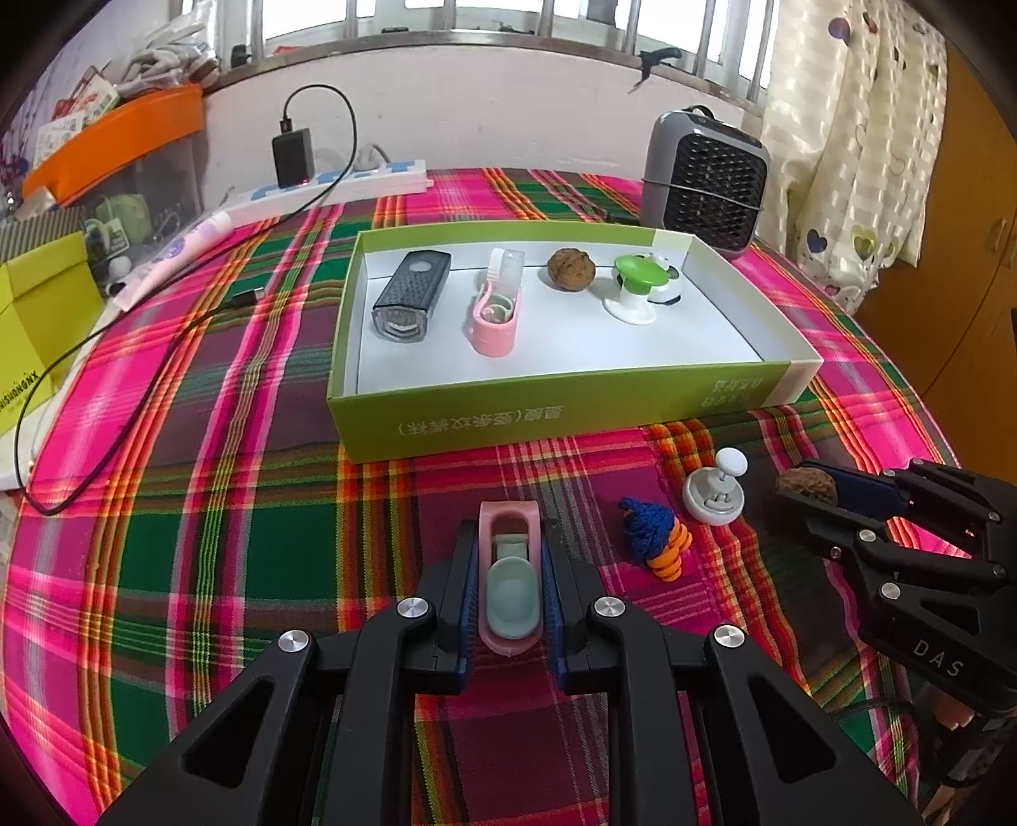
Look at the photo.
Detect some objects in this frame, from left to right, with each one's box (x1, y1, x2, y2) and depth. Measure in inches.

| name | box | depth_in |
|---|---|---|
| white power strip | [217, 160, 431, 227] | 13.3 |
| black charger | [272, 116, 315, 189] | 11.4 |
| green cardboard box | [327, 221, 822, 463] | 7.3 |
| green and white knob | [603, 255, 669, 325] | 7.8 |
| blue and orange rope | [618, 498, 692, 582] | 4.7 |
| gray fan heater | [640, 106, 770, 257] | 9.5 |

